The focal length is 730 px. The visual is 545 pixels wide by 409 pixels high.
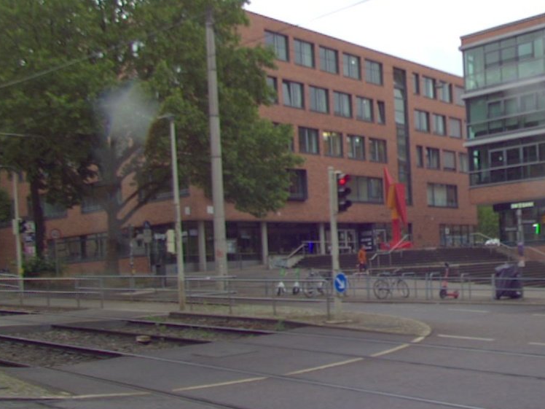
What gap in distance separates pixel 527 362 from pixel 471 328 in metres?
4.55

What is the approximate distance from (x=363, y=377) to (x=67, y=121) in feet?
78.7

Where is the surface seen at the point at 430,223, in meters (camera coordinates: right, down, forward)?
(14.61, 1.60, 66.18)

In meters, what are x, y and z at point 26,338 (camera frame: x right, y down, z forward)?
(-5.09, 2.78, 16.34)

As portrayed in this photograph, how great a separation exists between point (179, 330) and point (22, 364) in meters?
5.57

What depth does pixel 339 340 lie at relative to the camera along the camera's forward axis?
41.6ft

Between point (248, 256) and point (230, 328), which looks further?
point (248, 256)

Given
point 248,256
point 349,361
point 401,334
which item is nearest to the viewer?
point 349,361

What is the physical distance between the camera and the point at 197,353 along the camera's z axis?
12128mm

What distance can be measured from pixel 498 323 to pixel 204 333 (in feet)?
21.3

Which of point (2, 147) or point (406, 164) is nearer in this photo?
point (2, 147)

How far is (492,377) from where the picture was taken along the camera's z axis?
819 centimetres

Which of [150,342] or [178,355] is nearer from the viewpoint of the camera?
[178,355]

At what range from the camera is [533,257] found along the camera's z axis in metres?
46.3

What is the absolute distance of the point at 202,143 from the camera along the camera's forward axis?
3440cm

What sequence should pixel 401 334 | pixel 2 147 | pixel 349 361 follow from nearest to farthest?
pixel 349 361, pixel 401 334, pixel 2 147

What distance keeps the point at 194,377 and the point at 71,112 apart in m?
22.0

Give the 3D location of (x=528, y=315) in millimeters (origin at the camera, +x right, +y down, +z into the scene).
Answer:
(6237, 2593, 16906)

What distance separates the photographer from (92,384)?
9.71 m

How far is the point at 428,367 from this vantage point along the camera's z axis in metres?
9.25

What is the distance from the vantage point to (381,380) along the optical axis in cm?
845

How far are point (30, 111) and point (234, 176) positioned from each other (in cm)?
857

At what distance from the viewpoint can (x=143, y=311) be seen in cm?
2120
